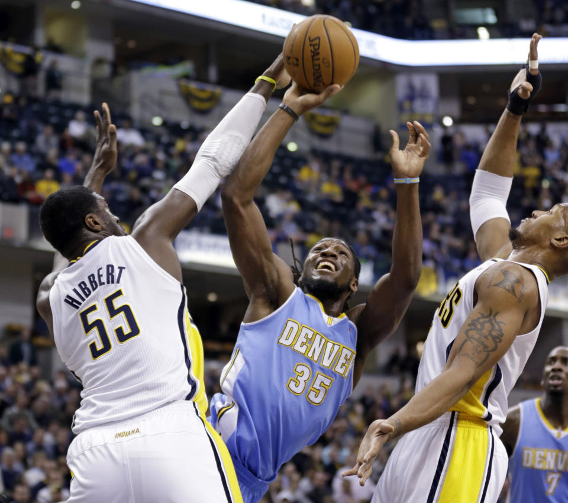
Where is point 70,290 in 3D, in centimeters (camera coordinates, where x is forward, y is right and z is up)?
(349, -87, -16)

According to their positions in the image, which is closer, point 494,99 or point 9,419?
point 9,419

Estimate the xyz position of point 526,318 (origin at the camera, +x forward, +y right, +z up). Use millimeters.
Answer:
(3768, 1071, -294)

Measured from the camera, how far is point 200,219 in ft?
52.7

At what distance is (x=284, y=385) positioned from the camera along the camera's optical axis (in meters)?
3.99

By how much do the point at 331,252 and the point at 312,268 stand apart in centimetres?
14

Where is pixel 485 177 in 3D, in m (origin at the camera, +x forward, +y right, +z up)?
(4.77, 1.13, 0.41)

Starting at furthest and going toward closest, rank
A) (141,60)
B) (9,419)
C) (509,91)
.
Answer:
(141,60)
(9,419)
(509,91)

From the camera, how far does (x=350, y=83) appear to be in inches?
1041

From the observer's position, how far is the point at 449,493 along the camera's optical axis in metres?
3.71

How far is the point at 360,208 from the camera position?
20188 mm

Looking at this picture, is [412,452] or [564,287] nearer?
[412,452]

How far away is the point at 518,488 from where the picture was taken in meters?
5.32

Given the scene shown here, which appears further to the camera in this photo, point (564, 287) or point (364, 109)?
point (364, 109)

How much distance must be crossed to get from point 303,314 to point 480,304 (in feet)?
2.84

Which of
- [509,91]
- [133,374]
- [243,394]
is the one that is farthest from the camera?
[509,91]

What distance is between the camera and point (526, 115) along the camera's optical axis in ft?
88.9

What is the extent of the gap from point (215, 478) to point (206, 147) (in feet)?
4.79

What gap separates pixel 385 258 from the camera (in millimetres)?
17750

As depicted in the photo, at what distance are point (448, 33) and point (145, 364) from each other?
81.0ft

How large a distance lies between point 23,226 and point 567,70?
18775 millimetres

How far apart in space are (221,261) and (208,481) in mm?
13637

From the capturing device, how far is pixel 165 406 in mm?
3301
